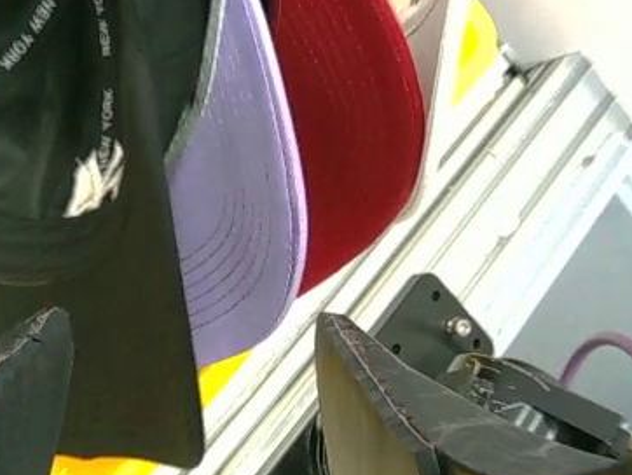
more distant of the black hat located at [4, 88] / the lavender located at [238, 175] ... The black hat
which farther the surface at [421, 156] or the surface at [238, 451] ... The surface at [238, 451]
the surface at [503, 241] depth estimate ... 45 cm
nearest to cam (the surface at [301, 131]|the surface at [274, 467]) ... The surface at [301, 131]
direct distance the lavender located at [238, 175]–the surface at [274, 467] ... 19 cm
